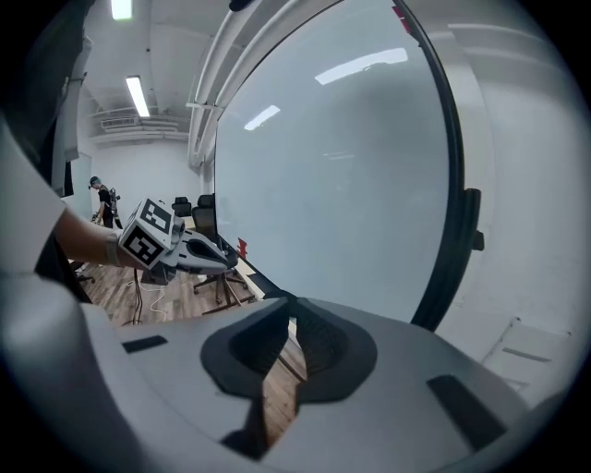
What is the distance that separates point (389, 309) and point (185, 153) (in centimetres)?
446.6

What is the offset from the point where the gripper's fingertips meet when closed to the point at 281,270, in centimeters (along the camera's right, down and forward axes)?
(-3.6, 6.1, 29.6)

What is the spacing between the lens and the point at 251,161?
461mm

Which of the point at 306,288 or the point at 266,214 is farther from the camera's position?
the point at 266,214

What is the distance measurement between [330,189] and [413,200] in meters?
0.138

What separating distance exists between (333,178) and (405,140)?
130mm

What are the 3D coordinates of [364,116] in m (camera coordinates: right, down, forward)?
(0.110, -0.184, 0.174)

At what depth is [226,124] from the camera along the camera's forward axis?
2.188 feet

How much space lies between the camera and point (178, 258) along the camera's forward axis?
0.628ft

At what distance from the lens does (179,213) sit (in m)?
2.706

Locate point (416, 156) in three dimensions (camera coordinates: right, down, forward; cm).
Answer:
(15.8, -9.9, 13.7)

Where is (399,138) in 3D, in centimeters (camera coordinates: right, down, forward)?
(14.4, -13.0, 14.7)

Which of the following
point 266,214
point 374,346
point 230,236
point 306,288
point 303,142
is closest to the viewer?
point 374,346

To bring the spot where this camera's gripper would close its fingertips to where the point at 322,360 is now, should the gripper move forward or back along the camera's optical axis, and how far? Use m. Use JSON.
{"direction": "back", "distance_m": 0.035}

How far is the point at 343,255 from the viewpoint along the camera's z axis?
24.5cm

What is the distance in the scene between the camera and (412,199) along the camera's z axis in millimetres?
152

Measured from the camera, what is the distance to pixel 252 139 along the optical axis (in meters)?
0.443

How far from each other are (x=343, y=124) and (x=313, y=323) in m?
0.286

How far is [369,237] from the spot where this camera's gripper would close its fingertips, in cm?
16.3

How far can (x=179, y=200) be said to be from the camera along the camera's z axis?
2.756 meters

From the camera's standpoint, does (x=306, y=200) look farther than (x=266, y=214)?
No

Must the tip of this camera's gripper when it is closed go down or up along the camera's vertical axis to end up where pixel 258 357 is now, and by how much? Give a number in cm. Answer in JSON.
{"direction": "down", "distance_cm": 2.6}

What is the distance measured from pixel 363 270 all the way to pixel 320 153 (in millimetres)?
228

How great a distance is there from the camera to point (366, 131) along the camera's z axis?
179mm

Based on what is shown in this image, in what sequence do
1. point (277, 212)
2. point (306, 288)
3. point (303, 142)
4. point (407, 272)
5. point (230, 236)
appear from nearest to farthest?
point (407, 272) → point (303, 142) → point (306, 288) → point (277, 212) → point (230, 236)

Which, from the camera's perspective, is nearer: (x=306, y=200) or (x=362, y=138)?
(x=362, y=138)

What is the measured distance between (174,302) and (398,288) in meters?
1.942
